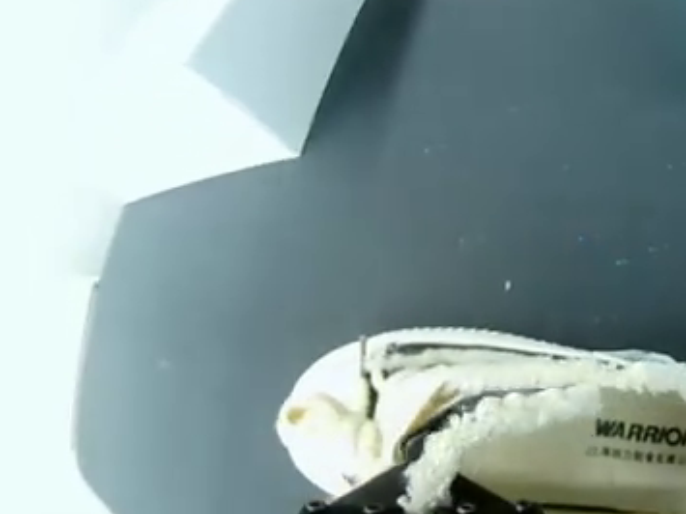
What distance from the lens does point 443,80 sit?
0.307 meters

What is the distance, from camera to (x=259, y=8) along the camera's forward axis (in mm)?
299

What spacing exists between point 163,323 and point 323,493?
0.255m

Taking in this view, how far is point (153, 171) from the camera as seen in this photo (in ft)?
1.440

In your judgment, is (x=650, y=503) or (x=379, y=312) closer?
(x=650, y=503)

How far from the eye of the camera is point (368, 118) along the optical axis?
33.3 cm

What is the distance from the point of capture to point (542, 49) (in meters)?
0.269

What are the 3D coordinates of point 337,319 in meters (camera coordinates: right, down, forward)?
(-0.004, 0.042, 0.276)

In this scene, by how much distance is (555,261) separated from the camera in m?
0.210

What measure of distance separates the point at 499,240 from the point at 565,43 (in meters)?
0.184

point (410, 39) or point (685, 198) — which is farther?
point (410, 39)

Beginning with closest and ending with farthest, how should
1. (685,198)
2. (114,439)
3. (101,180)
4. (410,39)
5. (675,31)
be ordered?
(685,198) → (675,31) → (410,39) → (114,439) → (101,180)

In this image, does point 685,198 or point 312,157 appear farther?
point 312,157

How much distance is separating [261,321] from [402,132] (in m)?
0.183

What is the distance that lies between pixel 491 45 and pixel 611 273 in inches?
8.61

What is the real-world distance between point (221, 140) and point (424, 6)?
24.0 cm

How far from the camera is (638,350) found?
0.545 feet

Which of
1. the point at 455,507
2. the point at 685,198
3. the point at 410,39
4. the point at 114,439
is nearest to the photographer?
the point at 455,507

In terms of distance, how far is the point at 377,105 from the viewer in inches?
13.14

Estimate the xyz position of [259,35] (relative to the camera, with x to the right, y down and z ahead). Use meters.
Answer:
(-0.077, -0.187, 0.305)

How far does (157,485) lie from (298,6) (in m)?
0.479

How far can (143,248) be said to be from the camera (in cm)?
47.7

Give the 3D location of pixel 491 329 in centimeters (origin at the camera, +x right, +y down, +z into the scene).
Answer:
(8.3, 4.0, 21.6)
